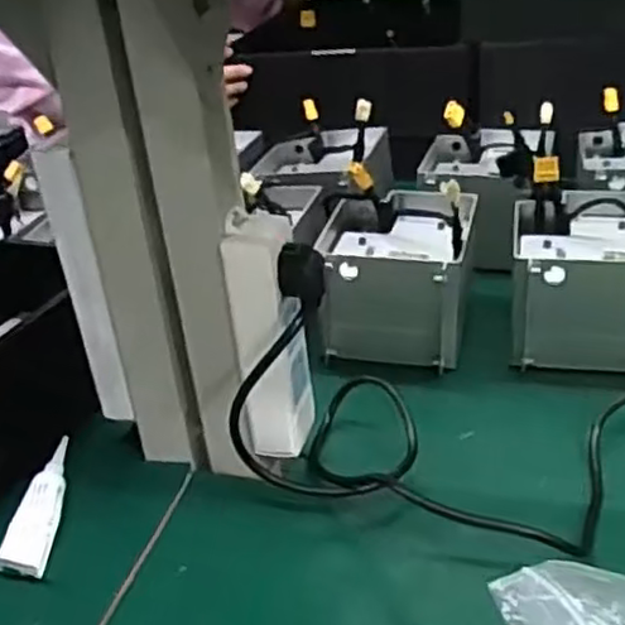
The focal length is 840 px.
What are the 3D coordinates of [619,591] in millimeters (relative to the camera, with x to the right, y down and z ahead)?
(130, 118, 353)

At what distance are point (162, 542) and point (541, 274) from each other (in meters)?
0.365

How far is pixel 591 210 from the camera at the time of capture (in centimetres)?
78.2

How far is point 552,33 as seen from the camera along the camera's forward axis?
1.043 metres

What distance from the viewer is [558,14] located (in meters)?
1.034

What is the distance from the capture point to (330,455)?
2.104 ft

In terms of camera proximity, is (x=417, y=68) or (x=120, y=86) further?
(x=417, y=68)

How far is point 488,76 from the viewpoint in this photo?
42.22 inches

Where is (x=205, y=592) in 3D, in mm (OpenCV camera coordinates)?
(-69, 179, 528)

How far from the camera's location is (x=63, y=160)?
1.743 feet

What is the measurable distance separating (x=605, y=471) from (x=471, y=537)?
11.2 cm

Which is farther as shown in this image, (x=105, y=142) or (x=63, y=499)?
(x=63, y=499)

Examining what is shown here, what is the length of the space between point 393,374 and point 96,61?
37.0cm

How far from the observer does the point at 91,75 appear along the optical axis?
1.669ft

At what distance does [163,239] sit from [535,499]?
31.1cm

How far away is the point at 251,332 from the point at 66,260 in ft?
0.456

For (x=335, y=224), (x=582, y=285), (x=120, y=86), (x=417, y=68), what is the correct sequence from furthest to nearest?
(x=417, y=68) → (x=335, y=224) → (x=582, y=285) → (x=120, y=86)

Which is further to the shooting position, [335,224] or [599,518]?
[335,224]

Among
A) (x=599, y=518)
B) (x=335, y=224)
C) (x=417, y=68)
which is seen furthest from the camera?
(x=417, y=68)

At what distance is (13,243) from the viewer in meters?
0.783

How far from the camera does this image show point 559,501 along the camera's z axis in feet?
1.897

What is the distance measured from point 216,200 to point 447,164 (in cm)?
47.1

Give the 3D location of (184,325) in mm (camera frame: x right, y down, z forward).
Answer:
(-87, 9, 570)
